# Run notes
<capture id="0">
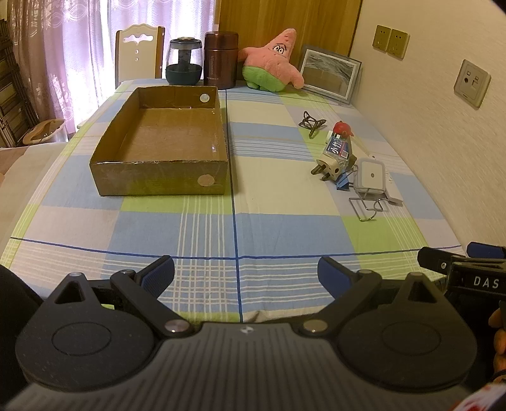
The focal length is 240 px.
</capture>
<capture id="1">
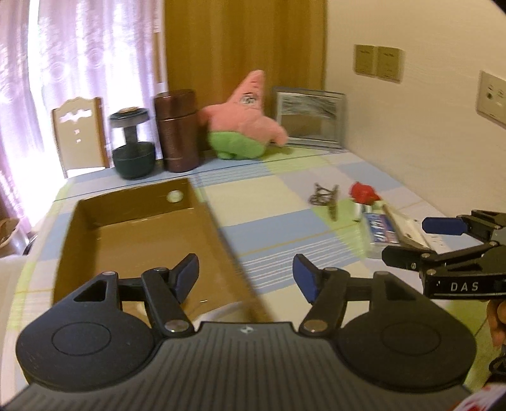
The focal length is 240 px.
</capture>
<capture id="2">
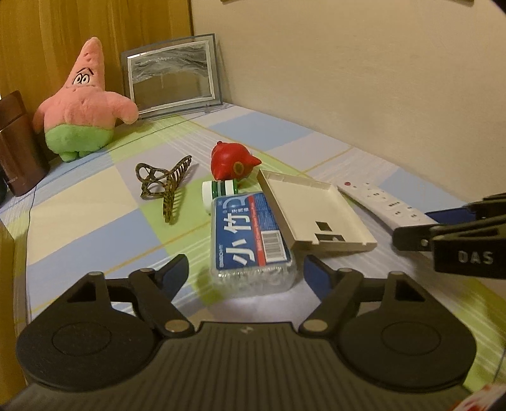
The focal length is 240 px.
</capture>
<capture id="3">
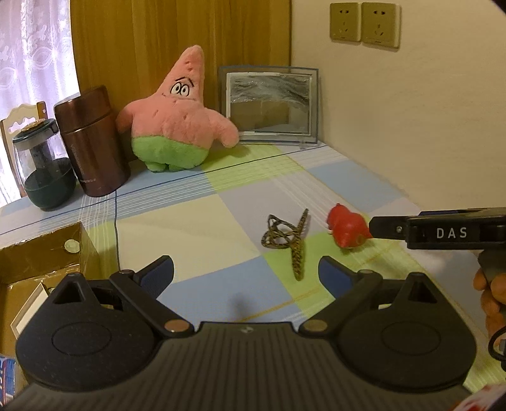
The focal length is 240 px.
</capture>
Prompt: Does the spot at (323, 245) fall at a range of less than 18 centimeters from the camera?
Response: no

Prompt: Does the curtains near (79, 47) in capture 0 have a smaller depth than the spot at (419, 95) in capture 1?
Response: no

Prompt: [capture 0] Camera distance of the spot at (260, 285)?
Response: 27.0 centimeters

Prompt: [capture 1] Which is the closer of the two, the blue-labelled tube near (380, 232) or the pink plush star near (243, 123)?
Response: the blue-labelled tube

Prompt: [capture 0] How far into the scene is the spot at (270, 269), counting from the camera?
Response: 28.8 centimeters

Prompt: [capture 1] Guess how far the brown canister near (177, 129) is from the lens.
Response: 52.0 centimeters

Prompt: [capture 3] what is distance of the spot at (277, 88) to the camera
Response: 47.0 centimeters

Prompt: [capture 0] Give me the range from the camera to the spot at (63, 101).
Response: 138.8 centimeters

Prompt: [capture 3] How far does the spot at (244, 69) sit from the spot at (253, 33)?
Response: 10.6 centimeters

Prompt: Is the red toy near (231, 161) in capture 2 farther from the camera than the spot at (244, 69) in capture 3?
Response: no

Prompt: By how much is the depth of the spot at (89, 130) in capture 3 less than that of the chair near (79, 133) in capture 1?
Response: 64.8 centimeters

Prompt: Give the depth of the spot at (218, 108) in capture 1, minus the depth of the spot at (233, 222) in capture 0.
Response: 23.8 centimeters

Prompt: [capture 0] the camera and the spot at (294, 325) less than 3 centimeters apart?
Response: no

